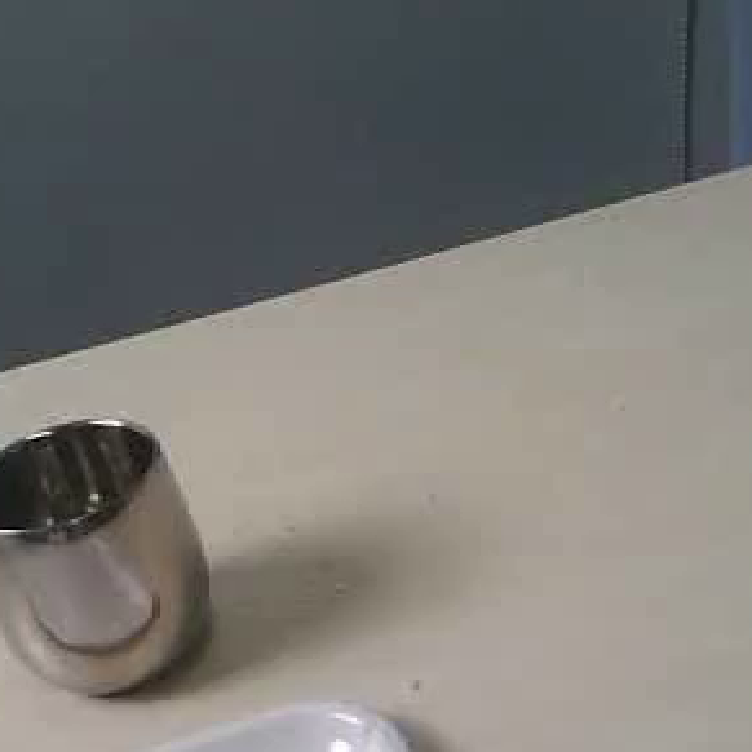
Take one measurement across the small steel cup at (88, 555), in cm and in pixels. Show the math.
Real size ≈ 9.2 cm
Edge pixels: (46, 428), (132, 686)
Size in the image = √((132 - 46)² + (686 - 428)²) = 272 px
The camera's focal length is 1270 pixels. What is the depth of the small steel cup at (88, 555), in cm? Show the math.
Depth = focal length × real size / size in the image = 1270 × 9.2 / 272 = 43.0 cm
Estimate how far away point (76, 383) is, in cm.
63.2
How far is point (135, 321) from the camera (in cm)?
81.4
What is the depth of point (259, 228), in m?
0.807
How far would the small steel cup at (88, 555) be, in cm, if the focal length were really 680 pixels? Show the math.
Depth = focal length × real size / size in the image = 680 × 9.2 / 272 = 23.0 cm
